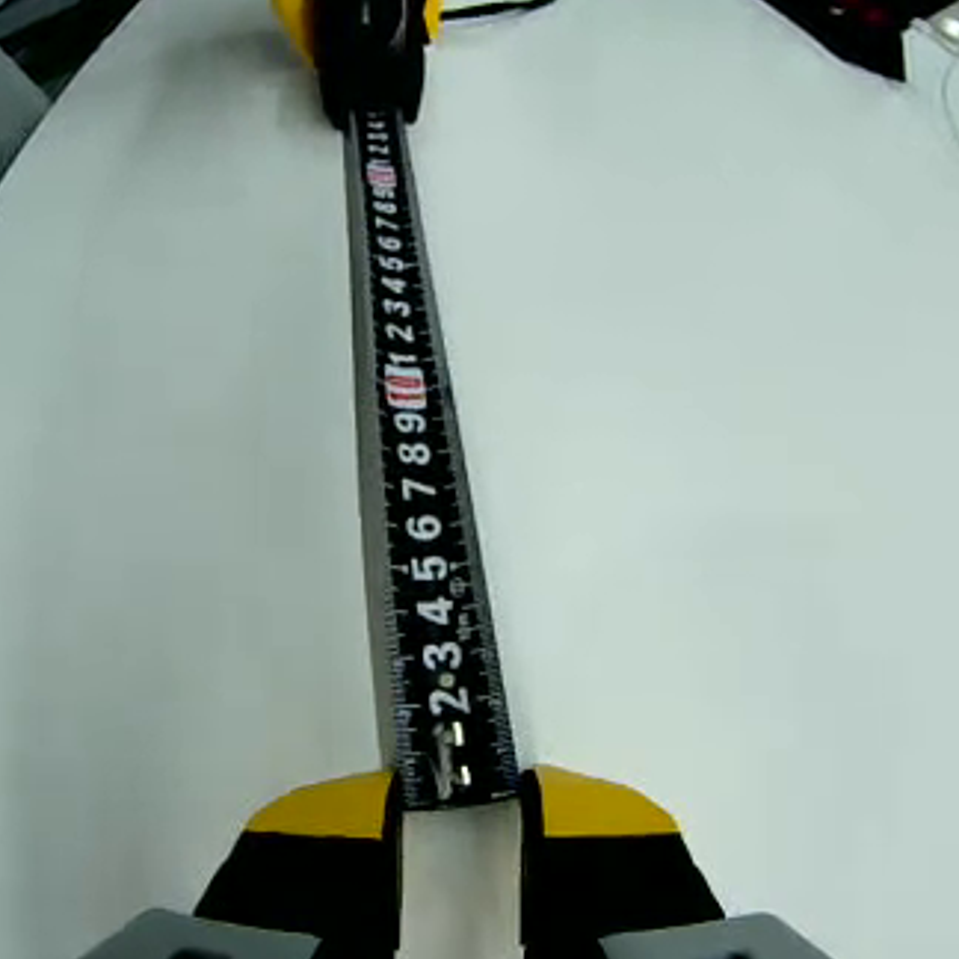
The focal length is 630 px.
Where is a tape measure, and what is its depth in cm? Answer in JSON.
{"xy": [451, 741], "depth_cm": 11.6}
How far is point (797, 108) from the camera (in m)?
0.28
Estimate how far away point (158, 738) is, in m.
0.13
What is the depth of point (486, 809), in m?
0.12
